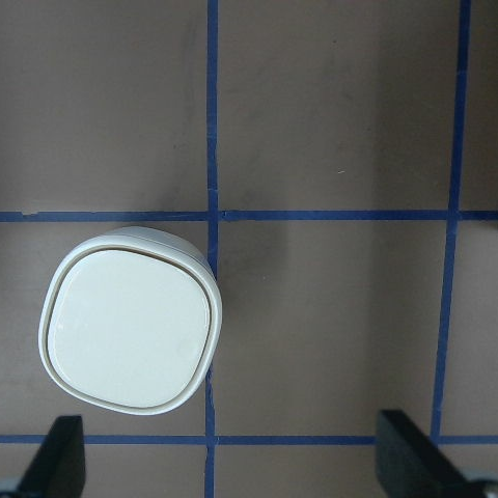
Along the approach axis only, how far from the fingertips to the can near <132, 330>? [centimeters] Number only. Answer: 19.2
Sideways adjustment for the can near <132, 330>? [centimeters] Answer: left: 5.6
